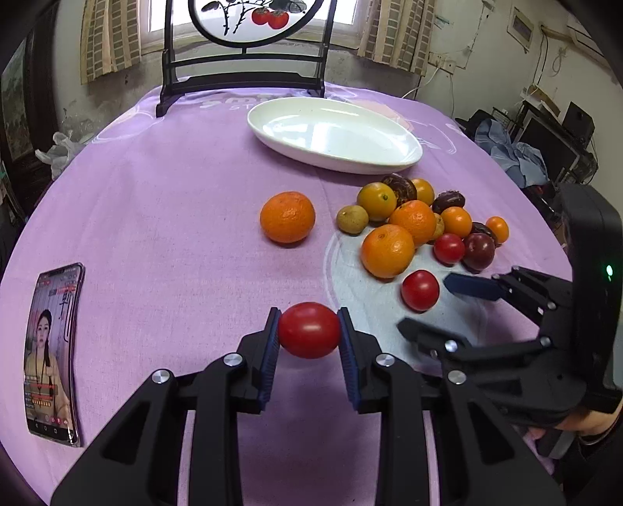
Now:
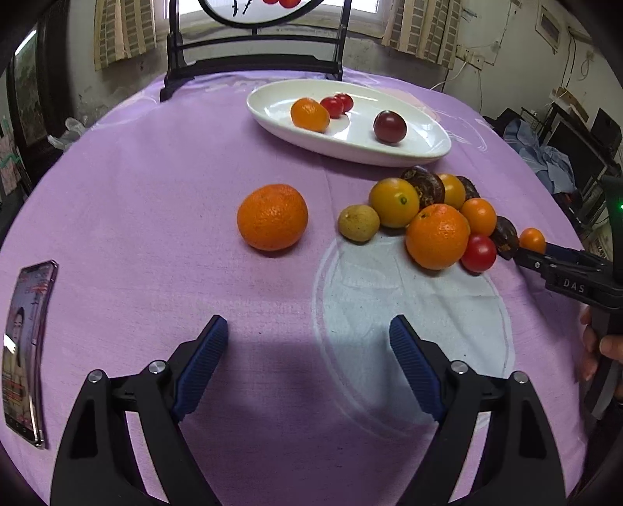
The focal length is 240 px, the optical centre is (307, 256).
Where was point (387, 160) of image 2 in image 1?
[369, 170]
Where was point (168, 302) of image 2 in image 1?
[209, 287]
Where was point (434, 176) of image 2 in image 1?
[407, 181]
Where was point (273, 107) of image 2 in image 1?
[269, 124]
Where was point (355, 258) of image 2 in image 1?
[351, 246]
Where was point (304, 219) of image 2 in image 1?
[313, 218]
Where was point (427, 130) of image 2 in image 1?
[401, 140]
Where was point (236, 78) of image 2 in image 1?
[226, 95]
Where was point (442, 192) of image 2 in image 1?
[414, 193]
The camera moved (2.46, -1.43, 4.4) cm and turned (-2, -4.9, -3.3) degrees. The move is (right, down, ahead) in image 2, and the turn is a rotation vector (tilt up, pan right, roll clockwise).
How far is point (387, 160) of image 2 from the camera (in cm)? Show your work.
Same point in image 1: (369, 170)
Lens distortion: too large to triangulate
Depth by eye ≈ 18.6 cm
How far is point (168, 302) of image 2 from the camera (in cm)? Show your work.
Same point in image 1: (209, 287)
Lens distortion: too large to triangulate
Depth by eye ≈ 12.3 cm
